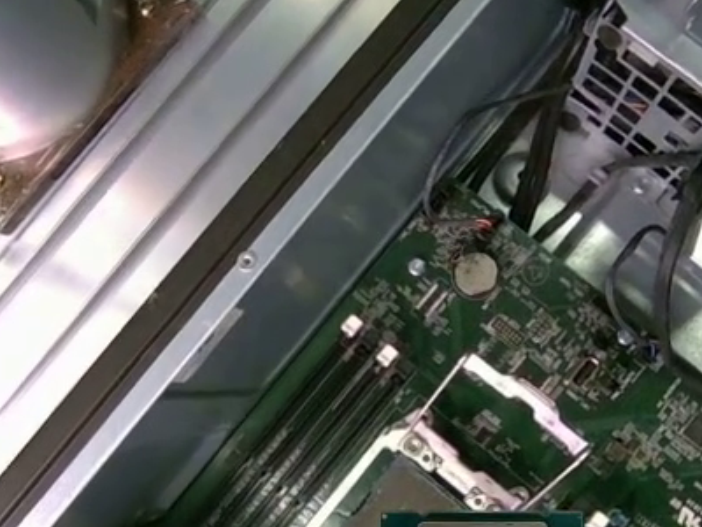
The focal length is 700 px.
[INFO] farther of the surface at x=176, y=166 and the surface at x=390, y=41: the surface at x=176, y=166
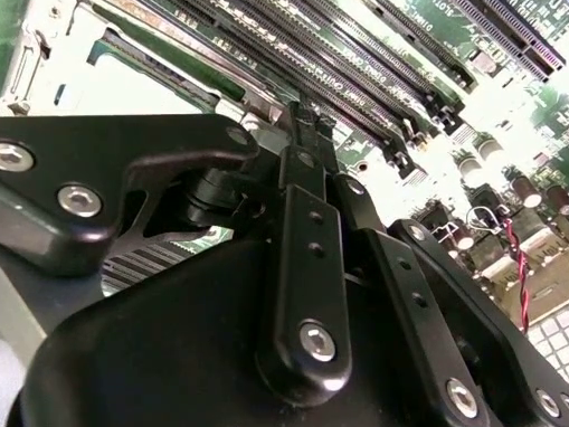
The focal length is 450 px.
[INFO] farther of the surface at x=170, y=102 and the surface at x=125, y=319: the surface at x=170, y=102
